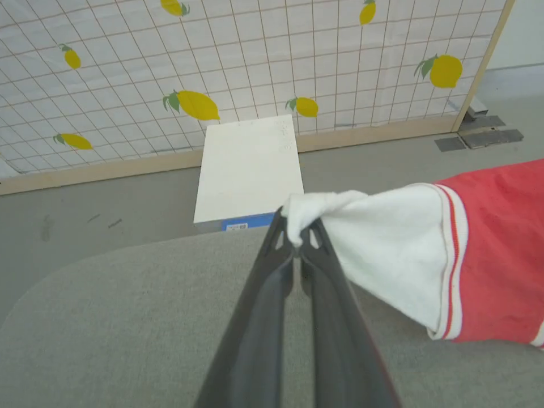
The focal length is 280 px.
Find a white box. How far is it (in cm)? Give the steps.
Location: (250, 170)
Endpoints: (199, 181), (300, 166)
Apparent size = √((300 − 199)² + (181 − 166)²) = 102 px
Actual size ≈ 22.6 cm
Depth = focal length × actual size ÷ apparent size = 280 × 22.6 ÷ 102 = 62.0 cm
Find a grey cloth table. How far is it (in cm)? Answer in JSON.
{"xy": [123, 317], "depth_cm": 22.4}
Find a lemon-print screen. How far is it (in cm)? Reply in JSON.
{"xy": [207, 68], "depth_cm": 59.6}
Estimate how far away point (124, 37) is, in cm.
52.9
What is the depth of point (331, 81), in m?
0.65
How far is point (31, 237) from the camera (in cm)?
76.5
